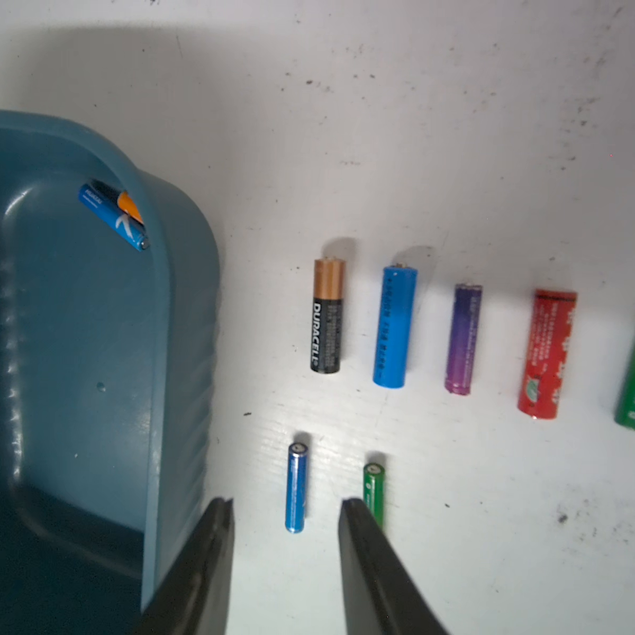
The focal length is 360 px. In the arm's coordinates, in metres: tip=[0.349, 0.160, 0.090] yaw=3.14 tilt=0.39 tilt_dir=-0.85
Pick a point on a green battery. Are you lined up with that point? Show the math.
Green battery: pixel (374, 490)
Going straight down, the gripper lands at: (324, 397)
Gap right in the image ≈ 0.025 m
Gap up in the image ≈ -0.037 m
Image right, in the arm's axes = (cos(yaw), sin(yaw)) = (cos(3.14), sin(3.14)) = (-1.000, 0.002)
Image up, in the arm's axes = (-sin(yaw), cos(yaw)) = (-0.002, -1.000)
Move = gap right · image right + gap up · image up = 0.025 · (-1.000, 0.002) + (-0.037) · (-0.002, -1.000) = (-0.025, 0.037) m
New position = tip + move = (0.349, 0.160) + (-0.025, 0.037) = (0.324, 0.197) m
Length of the move = √((-0.025)² + 0.037²) = 0.045 m
Lined up (within 0.02 m)? 0.045 ≥ 0.02, so no
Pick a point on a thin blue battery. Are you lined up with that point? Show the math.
Thin blue battery: pixel (294, 486)
Going straight down, the gripper lands at: (324, 397)
Gap right in the image ≈ -0.013 m
Gap up in the image ≈ -0.042 m
Image right, in the arm's axes = (cos(yaw), sin(yaw)) = (cos(3.14), sin(3.14)) = (-1.000, 0.002)
Image up, in the arm's axes = (-sin(yaw), cos(yaw)) = (-0.002, -1.000)
Move = gap right · image right + gap up · image up = -0.013 · (-1.000, 0.002) + (-0.042) · (-0.002, -1.000) = (0.013, 0.042) m
New position = tip + move = (0.349, 0.160) + (0.013, 0.042) = (0.362, 0.202) m
Length of the move = √(0.013² + 0.042²) = 0.044 m
Lined up (within 0.02 m)? 0.044 ≥ 0.02, so no
